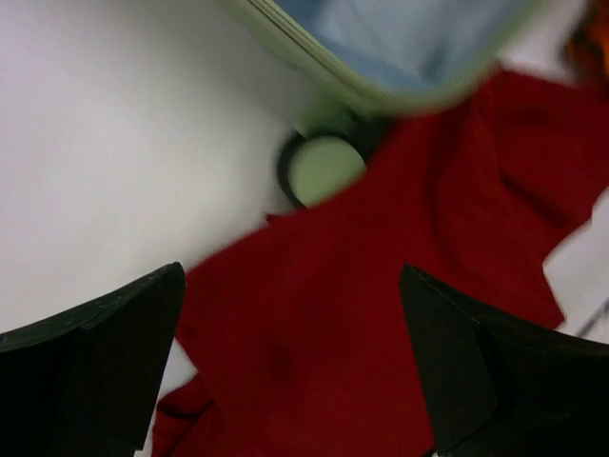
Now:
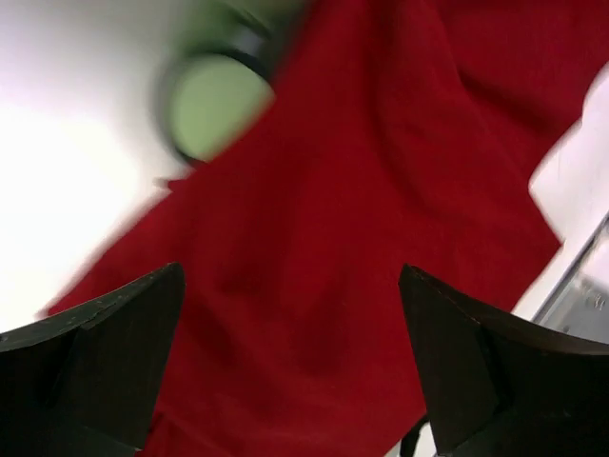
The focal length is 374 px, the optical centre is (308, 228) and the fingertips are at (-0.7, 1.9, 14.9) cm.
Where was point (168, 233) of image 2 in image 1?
[261, 256]
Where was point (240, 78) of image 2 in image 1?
[347, 154]
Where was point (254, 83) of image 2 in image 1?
[356, 159]
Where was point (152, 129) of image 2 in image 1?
[274, 179]
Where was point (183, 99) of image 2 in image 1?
[303, 162]
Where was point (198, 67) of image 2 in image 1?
[315, 142]
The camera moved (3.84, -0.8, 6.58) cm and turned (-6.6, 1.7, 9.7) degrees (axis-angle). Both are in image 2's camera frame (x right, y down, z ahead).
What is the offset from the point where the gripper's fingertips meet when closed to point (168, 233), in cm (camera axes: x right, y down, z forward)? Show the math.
In image 1: (261, 256)
Lens distortion: small
Without the rotation = (261, 256) rotated by (6.6, -1.7, -9.7) degrees = (252, 222)
Shift in x = 252 - 168 = 84 px
Pixels from centre = 252 - 308 = -56 px
Depth = (focal length × move right - pixels from centre × move ahead) / shift = (374 × 3.84 - (-56) × 6.58) / 84 = (1436.16 - (-368.48)) / 84 = 1804.64 / 84 = 21.5 cm
Right of the camera = (x - centre x) × depth / focal length = (168 - 308) × 21.5 / 374 = -8.0 cm
Down from the camera = (y - centre y) × depth / focal length = (233 - 228) × 21.5 / 374 = 0.3 cm
Offset = (right, down, depth) - fingertips = (-8.0, 0.3, 21.5) - (-0.7, 1.9, 14.9) = (-7.3, -1.6, 6.6) cm
Would closing now pinch that exact spot? no
